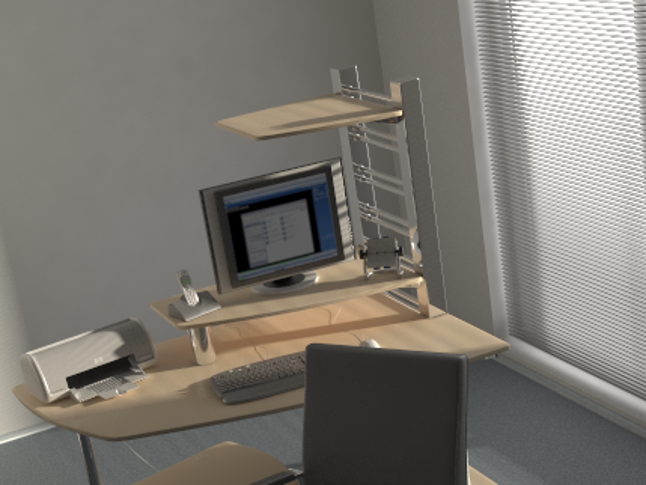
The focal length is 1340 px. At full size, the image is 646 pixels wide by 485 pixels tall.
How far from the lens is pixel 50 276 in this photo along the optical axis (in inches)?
237

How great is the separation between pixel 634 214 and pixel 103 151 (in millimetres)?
2380

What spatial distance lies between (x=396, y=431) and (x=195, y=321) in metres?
1.20

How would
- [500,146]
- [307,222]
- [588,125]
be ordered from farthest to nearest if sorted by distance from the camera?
1. [500,146]
2. [588,125]
3. [307,222]

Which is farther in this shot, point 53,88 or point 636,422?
point 53,88

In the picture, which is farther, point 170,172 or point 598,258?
point 170,172

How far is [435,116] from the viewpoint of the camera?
613 cm

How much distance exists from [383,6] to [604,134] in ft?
5.32

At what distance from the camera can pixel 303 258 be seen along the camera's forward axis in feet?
15.5

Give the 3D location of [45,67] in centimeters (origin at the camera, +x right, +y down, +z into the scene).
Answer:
(-120, -75, 583)

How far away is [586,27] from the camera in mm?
5028

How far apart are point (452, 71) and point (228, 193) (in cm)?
170

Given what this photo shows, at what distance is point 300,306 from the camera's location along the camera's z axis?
179 inches

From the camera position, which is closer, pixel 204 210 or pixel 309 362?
pixel 309 362

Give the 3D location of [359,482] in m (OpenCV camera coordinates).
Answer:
(0.10, 0.66, 3.63)

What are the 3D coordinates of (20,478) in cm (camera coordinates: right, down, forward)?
(-130, 101, 566)

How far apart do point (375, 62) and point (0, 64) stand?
1.79 m

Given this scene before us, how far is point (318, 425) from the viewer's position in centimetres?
370

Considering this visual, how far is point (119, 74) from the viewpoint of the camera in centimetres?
598

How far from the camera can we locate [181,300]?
15.2 feet

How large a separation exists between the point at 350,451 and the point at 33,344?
279cm

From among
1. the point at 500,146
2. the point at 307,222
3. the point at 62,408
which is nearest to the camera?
the point at 62,408

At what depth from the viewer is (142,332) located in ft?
15.2
